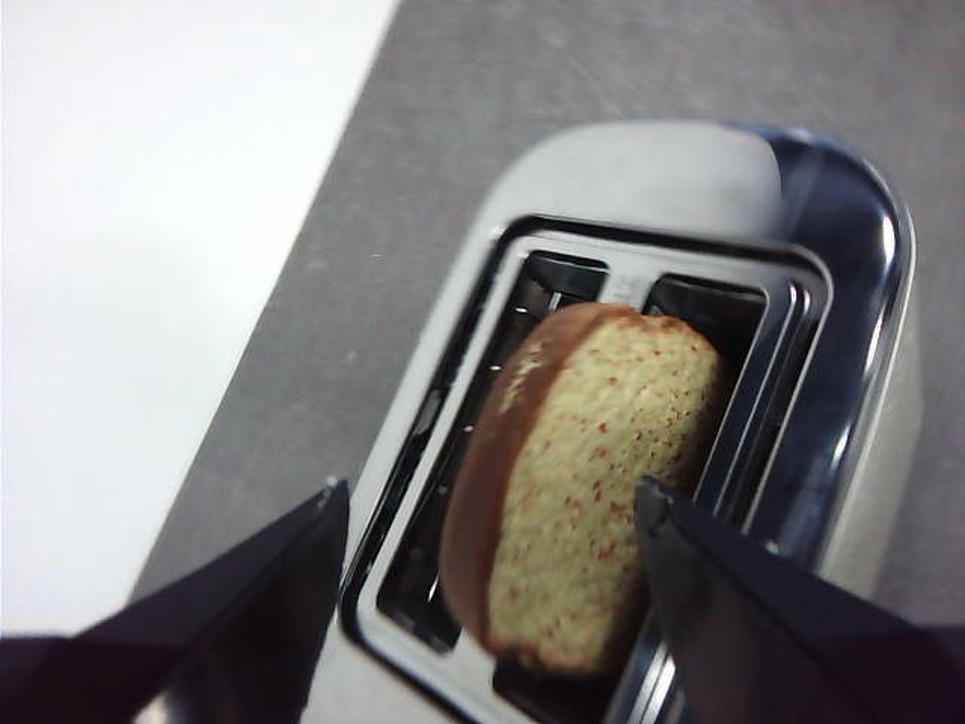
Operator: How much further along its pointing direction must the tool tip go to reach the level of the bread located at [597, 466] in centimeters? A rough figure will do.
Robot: 6cm
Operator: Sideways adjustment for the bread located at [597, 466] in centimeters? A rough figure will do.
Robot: right: 3cm
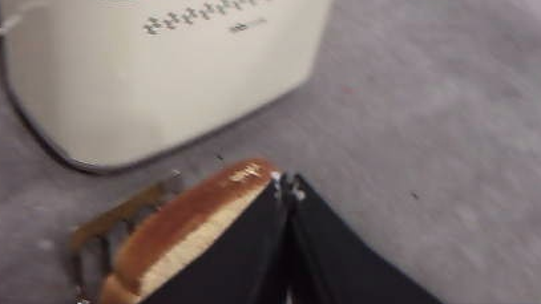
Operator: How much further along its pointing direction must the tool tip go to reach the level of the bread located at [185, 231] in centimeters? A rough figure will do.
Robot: 12cm
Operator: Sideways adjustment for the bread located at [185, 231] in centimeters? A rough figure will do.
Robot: left: 5cm
